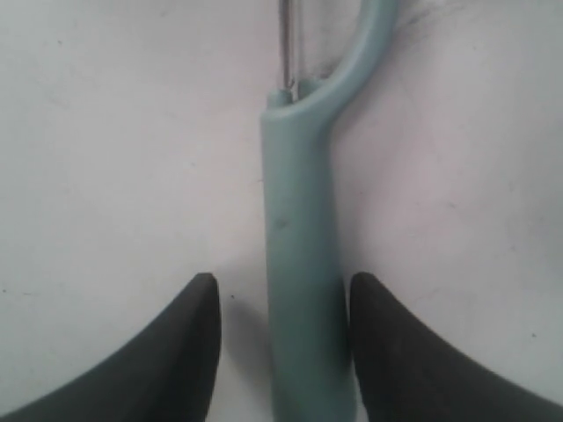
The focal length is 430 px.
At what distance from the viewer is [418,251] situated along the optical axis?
130mm

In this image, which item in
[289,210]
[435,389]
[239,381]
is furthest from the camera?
[239,381]

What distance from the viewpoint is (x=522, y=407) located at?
0.060 m

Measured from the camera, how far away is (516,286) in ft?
0.446

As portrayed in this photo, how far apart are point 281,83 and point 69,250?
0.075 meters

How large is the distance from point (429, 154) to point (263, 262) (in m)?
0.057

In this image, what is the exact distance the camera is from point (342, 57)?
0.113m

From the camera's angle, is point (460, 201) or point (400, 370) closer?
point (400, 370)

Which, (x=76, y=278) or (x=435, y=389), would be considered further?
(x=76, y=278)

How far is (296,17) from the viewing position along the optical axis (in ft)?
0.361

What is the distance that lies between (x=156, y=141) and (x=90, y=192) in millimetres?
23

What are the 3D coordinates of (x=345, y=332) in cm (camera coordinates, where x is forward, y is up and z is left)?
(11.9, -3.9, -1.8)

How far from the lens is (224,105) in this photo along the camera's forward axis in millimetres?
115

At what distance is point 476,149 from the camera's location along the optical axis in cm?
12.3

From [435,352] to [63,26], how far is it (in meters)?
0.110

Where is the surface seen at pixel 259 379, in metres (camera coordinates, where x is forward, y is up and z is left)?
(0.138, -0.059, 0.007)

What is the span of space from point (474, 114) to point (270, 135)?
0.189 ft

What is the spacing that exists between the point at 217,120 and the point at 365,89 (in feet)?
0.132

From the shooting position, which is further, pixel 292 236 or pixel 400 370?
pixel 292 236

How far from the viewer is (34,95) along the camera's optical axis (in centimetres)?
11.1

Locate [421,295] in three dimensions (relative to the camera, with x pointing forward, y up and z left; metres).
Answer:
(0.134, -0.032, -0.043)

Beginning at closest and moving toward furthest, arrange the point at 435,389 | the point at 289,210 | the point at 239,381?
the point at 435,389 < the point at 289,210 < the point at 239,381

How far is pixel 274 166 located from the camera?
0.111m
